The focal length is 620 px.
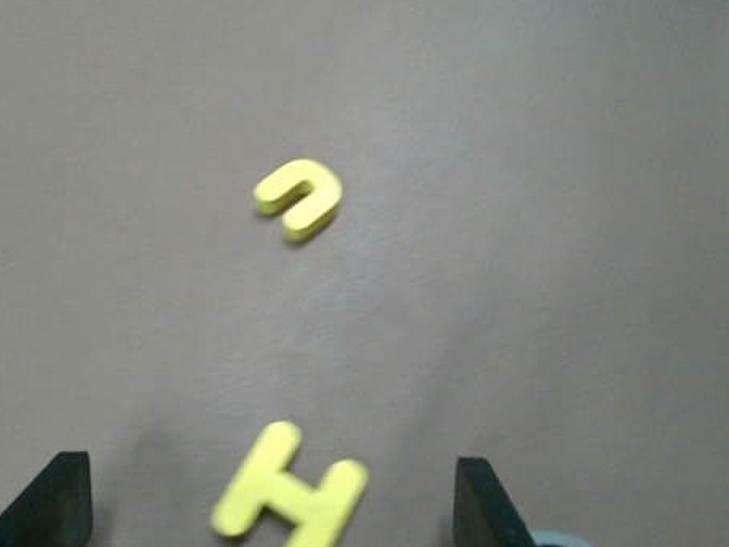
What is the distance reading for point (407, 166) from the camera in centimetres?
22.5

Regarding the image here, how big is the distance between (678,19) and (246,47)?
187mm

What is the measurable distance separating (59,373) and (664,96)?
0.244 metres

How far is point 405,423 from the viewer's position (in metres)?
0.182

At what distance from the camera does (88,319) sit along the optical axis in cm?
18.5

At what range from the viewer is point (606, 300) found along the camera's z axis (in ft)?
0.681

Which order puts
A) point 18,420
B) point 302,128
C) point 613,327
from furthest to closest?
point 302,128 → point 613,327 → point 18,420

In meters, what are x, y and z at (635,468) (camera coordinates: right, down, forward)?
(0.077, 0.055, 0.183)

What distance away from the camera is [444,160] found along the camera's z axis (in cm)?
22.8

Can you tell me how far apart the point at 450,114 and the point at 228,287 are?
109 mm

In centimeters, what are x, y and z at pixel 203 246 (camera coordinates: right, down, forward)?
(-5.4, -0.9, 20.2)

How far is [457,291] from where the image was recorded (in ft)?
0.668

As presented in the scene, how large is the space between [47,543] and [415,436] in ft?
0.324

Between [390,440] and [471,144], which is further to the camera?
[471,144]

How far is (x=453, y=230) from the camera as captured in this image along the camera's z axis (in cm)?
21.4

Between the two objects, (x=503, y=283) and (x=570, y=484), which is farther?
(x=503, y=283)

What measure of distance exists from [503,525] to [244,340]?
0.095 m

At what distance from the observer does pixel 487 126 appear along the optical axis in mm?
237

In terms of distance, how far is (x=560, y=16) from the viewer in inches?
10.60

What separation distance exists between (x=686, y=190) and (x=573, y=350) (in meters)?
0.082

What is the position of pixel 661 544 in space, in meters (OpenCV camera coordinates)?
(0.079, 0.073, 0.175)

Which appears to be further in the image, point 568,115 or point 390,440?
point 568,115

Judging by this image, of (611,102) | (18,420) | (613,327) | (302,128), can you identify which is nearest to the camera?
(18,420)
